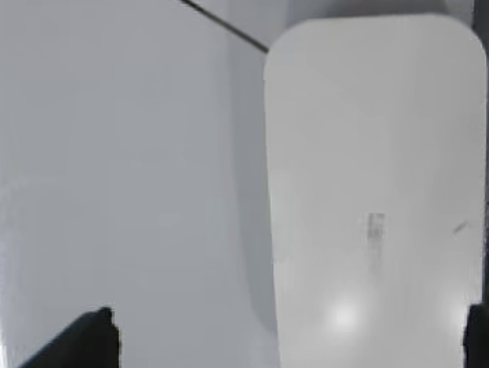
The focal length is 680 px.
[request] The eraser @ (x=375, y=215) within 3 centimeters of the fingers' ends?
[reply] no
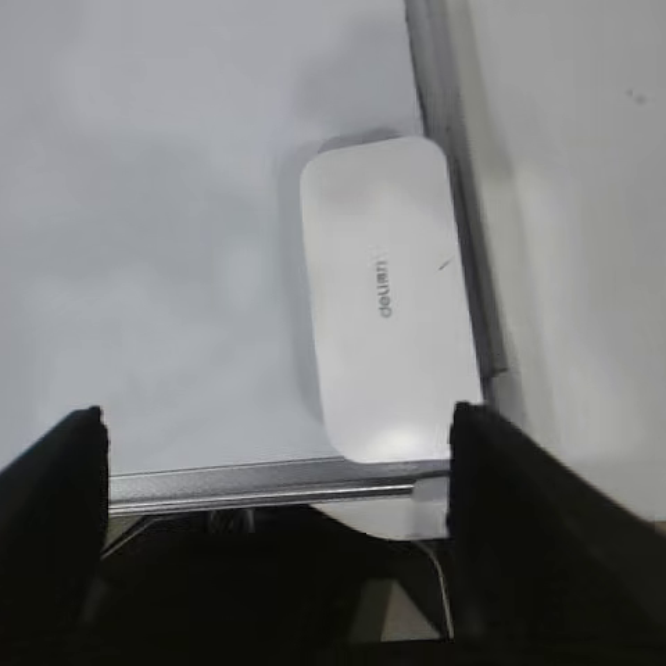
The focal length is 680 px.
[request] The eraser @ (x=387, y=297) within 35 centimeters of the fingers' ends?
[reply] yes
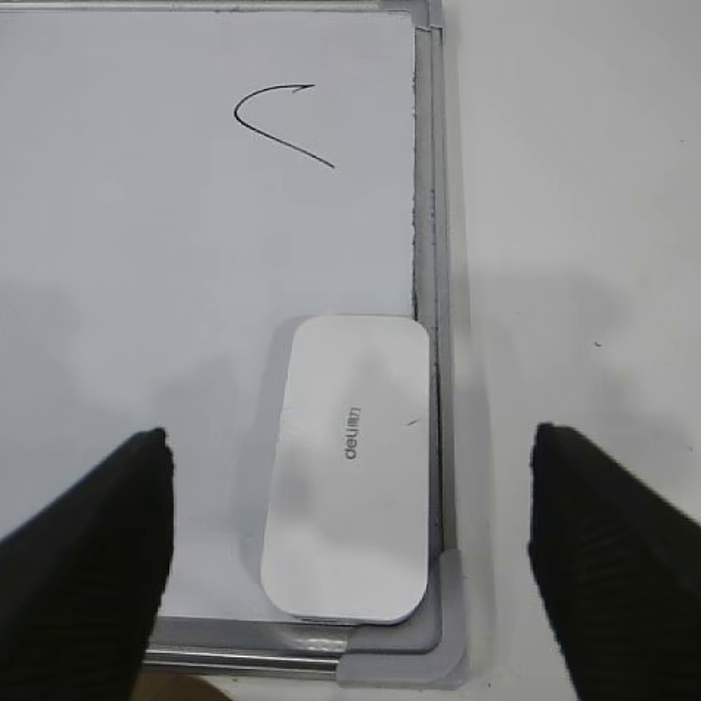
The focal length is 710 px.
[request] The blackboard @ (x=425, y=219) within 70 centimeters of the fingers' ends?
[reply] yes
